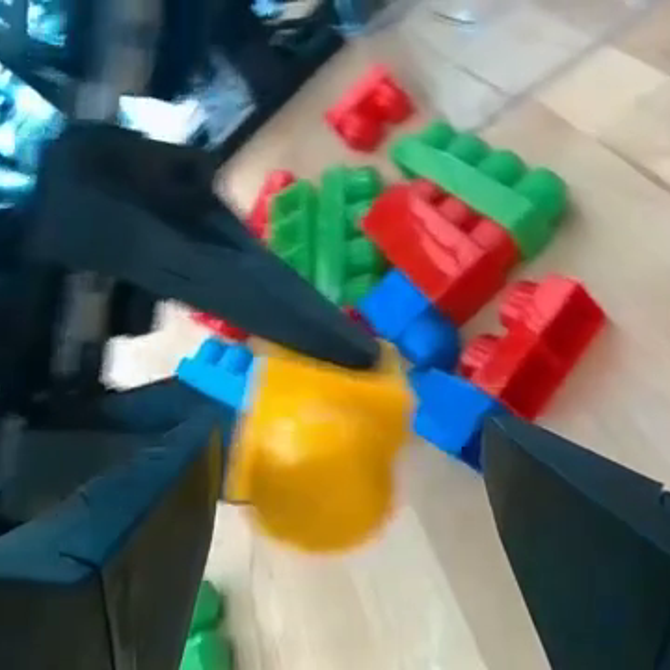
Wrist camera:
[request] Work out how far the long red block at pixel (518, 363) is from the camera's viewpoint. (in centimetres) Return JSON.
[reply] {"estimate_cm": 26.8}
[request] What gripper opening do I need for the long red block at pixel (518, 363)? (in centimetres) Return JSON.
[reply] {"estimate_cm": 4.2}
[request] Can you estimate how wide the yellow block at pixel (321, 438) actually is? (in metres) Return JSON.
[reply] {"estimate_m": 0.029}
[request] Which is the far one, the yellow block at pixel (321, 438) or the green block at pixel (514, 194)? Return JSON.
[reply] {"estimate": "green block"}
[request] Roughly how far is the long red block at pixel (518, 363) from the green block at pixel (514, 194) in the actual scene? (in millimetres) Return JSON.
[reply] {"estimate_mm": 100}
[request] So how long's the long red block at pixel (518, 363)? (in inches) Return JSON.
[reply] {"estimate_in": 2.5}
